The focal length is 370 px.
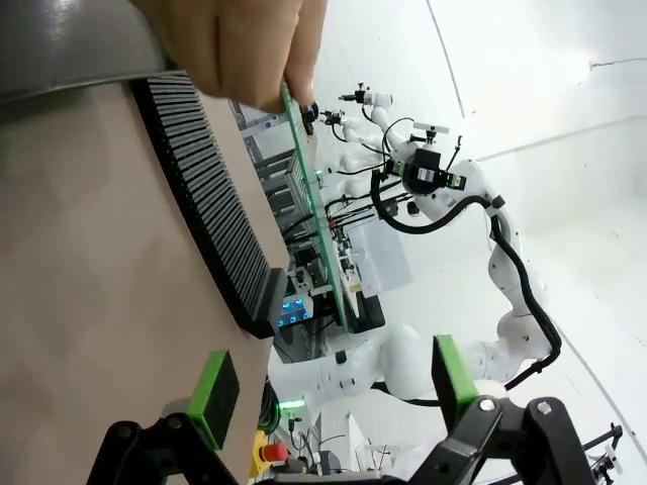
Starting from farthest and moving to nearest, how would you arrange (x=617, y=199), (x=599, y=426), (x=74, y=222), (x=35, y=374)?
(x=617, y=199), (x=599, y=426), (x=74, y=222), (x=35, y=374)

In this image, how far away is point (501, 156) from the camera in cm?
409.6

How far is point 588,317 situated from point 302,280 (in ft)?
9.55

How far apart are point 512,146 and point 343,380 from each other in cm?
426.8

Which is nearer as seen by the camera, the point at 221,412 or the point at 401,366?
the point at 221,412

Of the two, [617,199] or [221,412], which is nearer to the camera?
[221,412]

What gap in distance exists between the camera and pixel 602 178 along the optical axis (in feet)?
13.62

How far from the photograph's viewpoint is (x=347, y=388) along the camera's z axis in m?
0.81

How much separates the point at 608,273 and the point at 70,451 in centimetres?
471.5

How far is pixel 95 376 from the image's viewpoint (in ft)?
0.77

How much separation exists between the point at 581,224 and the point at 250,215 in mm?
5128

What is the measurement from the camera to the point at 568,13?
319.7 cm

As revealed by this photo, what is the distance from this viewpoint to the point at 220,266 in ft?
1.61

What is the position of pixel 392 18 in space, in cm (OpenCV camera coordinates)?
(75.9, -251.8, 343.4)

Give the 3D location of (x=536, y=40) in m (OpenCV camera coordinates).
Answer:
(2.592, -2.524, 3.427)

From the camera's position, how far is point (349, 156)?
10.293 ft

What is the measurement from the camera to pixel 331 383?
809 millimetres

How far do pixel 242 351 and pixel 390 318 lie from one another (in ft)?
12.56

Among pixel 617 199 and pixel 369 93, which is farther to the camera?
pixel 617 199

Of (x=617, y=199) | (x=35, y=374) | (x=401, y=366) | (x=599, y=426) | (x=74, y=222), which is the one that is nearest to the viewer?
(x=35, y=374)

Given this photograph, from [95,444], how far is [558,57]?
5186 millimetres

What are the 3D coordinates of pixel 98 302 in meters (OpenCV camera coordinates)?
(-0.189, 0.046, 0.265)

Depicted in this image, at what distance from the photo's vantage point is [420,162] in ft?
2.28
